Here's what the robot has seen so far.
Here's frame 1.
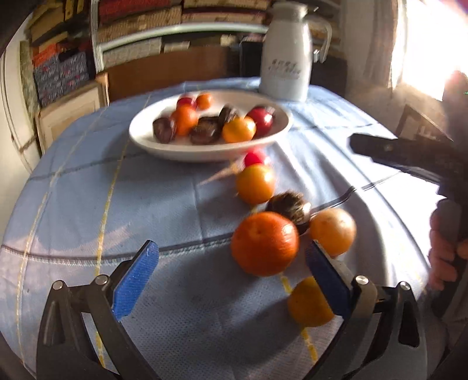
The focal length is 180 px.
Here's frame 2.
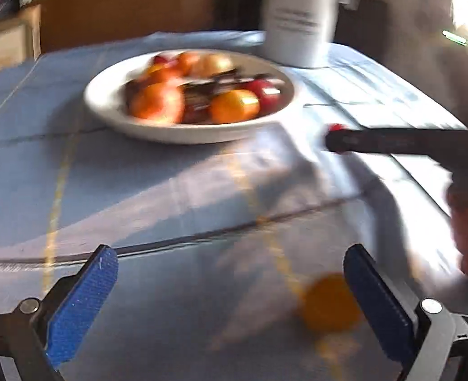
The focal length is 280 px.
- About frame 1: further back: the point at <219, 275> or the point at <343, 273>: point at <219, 275>
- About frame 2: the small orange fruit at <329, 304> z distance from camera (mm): 129
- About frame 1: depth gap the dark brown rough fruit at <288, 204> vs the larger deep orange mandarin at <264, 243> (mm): 37
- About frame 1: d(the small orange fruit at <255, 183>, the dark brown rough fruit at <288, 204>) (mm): 34
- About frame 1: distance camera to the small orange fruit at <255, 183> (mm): 156
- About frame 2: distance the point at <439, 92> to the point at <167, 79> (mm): 1552
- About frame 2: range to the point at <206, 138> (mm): 236
